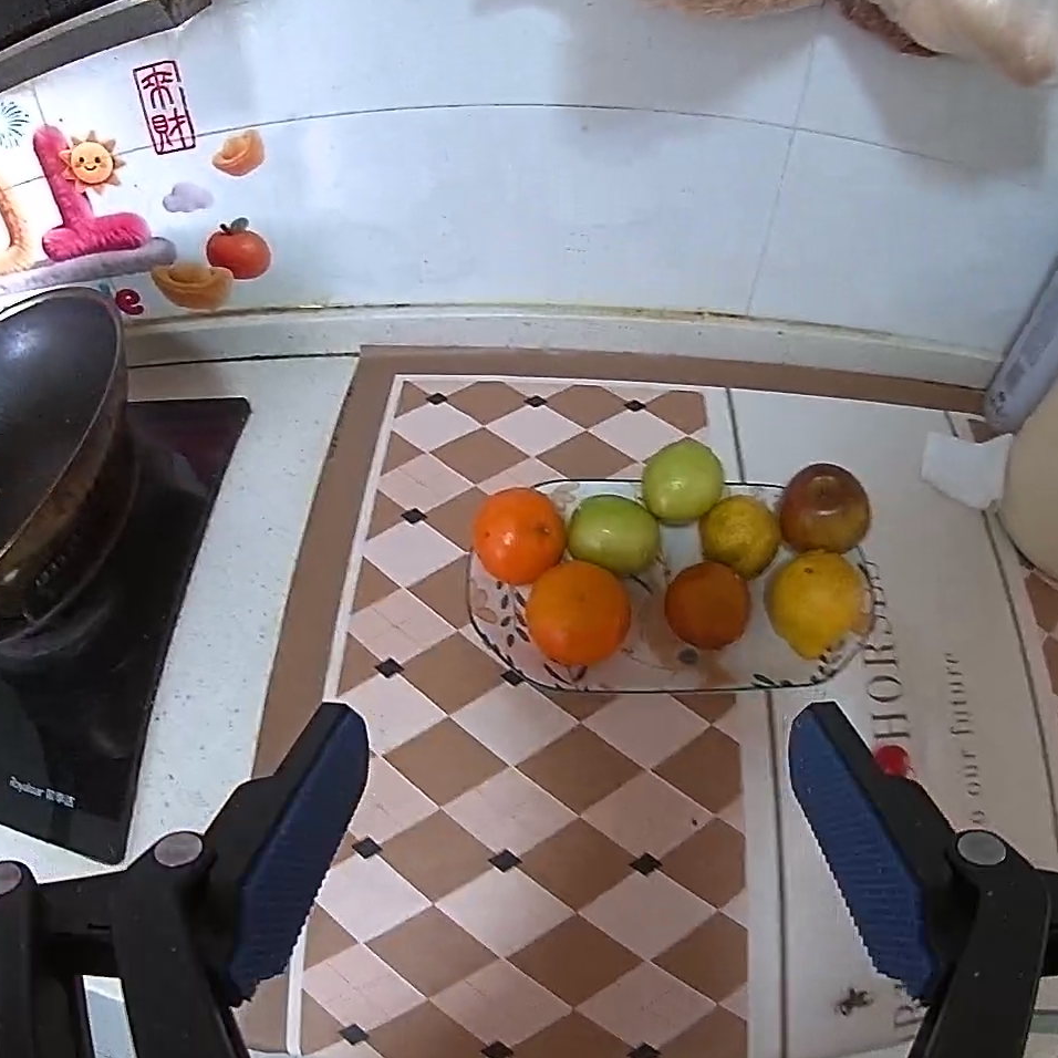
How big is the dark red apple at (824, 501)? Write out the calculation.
True size: about 5.8 cm
Edges: (823, 550), (825, 462)
Size in pixels = sqrt((825 - 823)^2 + (550 - 462)^2) = 88 px
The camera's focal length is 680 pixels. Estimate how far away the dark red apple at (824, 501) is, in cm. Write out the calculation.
Distance = focal length * true size / size in pixels = 680 * 5.8 / 88 = 44.8 cm
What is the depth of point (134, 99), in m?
0.36
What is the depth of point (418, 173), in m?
0.45
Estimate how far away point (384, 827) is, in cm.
36.8
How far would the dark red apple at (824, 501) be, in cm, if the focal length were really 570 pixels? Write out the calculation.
Distance = focal length * true size / size in pixels = 570 * 5.8 / 88 = 37.6 cm
